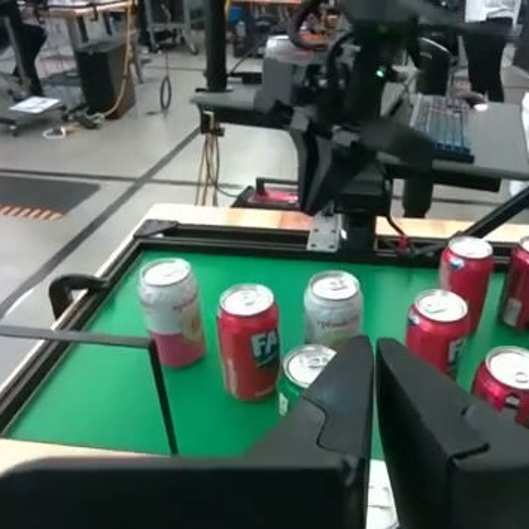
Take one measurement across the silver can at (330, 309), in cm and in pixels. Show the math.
Physical span ≈ 6.3 cm
Edges: (304, 309), (362, 309)
Apparent span = 362 - 304 = 58 px
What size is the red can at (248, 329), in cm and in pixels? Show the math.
Physical span ≈ 12.6 cm
Edges: (246, 284), (251, 397)
Apparent span = √((251 - 246)² + (397 - 284)²) = 113 px
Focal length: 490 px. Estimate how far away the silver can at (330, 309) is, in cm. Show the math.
Distance = focal length × physical span / apparent span = 490 × 6.3 / 58 = 53.2 cm
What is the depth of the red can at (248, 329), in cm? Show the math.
Distance = focal length × physical span / apparent span = 490 × 12.6 / 113 = 54.6 cm
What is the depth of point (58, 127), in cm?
378.3
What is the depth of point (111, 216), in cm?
266.1
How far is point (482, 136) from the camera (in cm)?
117.2
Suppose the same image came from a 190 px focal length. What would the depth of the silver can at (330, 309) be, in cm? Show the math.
Distance = focal length × physical span / apparent span = 190 × 6.3 / 58 = 20.6 cm
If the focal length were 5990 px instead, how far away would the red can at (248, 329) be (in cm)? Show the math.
Distance = focal length × physical span / apparent span = 5990 × 12.6 / 113 = 667.9 cm
